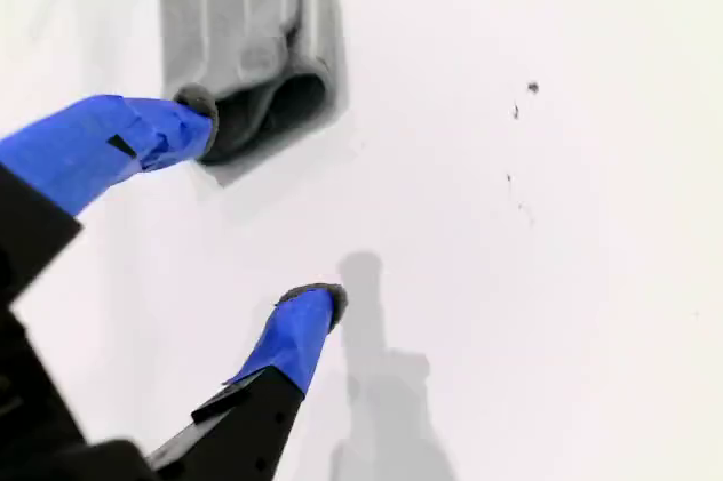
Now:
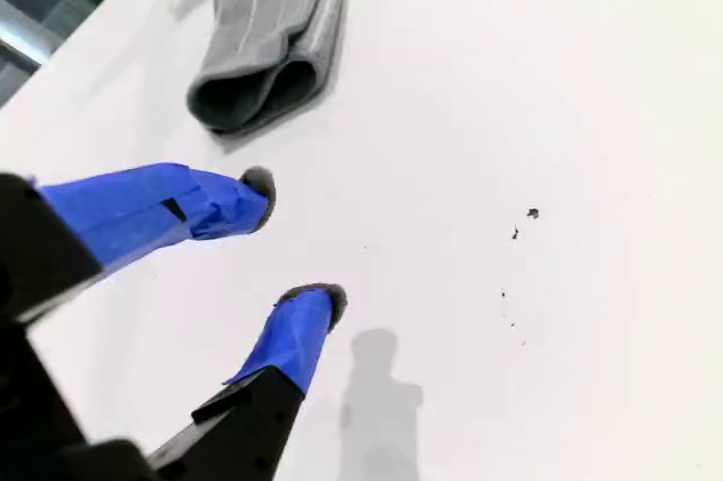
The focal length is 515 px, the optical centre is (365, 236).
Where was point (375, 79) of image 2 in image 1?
[385, 12]
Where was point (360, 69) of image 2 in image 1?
[368, 1]
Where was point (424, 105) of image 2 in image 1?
[440, 38]
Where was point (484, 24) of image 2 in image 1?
out of view
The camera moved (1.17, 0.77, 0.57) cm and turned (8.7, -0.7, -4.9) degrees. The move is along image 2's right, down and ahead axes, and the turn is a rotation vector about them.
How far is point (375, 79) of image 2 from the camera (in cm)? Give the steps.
Match in image 1: (385, 12)
Lens distortion: small
Without the rotation = (385, 12) rotated by (-8.7, 0.7, 4.9) degrees = (405, 102)
Shift in x = 405 - 375 = 30 px
Pixels from centre = 405 - 365 = 40 px
Depth = (focal length * move right - pixels from centre * move ahead) / shift = (515 * 1.17 - 40 * 0.57) / 30 = (602.55 - 22.8) / 30 = 579.75 / 30 = 19.3 cm
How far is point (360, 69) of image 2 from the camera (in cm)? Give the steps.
Match in image 1: (368, 1)
Lens distortion: small
Without the rotation = (368, 1) rotated by (-8.7, 0.7, 4.9) degrees = (390, 91)
Shift in x = 390 - 360 = 30 px
Pixels from centre = 390 - 365 = 25 px
Depth = (focal length * move right - pixels from centre * move ahead) / shift = (515 * 1.17 - 25 * 0.57) / 30 = (602.55 - 14.25) / 30 = 588.3 / 30 = 19.6 cm
